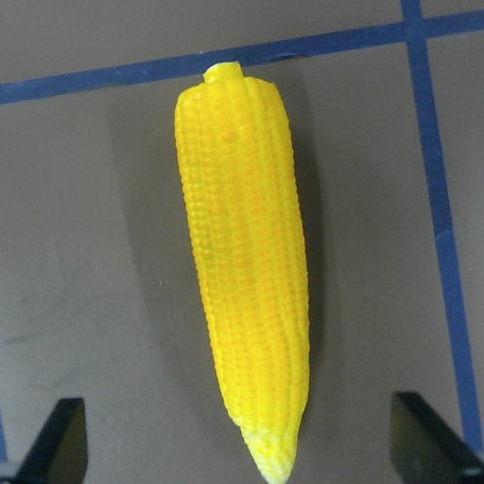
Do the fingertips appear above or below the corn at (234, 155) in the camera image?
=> below
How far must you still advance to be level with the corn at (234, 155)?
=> approximately 46 mm
